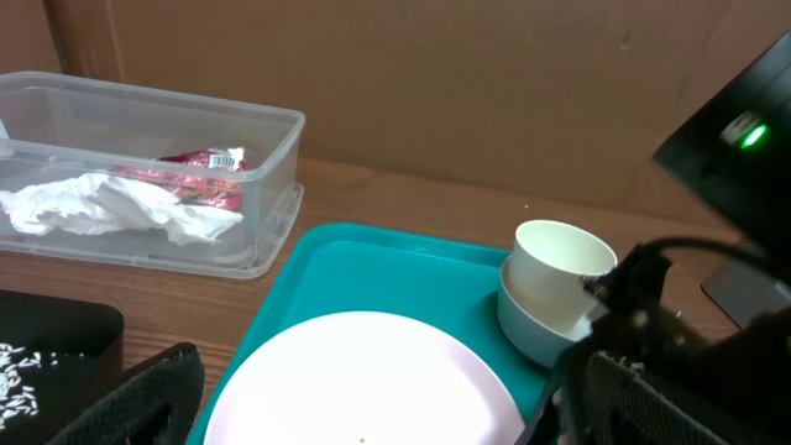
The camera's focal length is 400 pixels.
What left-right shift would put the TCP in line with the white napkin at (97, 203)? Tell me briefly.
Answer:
25.5 cm left, roughly.
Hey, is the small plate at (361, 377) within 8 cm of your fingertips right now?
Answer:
no
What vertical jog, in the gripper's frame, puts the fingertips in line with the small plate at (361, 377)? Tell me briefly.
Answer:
Move 14.3 cm down.
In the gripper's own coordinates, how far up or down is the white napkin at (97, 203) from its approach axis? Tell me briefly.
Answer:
Go 6.1 cm down.
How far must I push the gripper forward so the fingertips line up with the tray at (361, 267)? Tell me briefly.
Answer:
Something like 26.4 cm.
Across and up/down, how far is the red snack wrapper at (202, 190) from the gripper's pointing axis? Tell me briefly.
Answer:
It's 15.6 cm left and 4.5 cm down.
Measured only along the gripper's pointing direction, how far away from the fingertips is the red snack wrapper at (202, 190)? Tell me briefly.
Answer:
Approx. 22.9 cm.
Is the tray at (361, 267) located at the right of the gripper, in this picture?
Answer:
no
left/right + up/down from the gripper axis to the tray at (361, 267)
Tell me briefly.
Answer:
It's 3.5 cm left and 14.0 cm down.
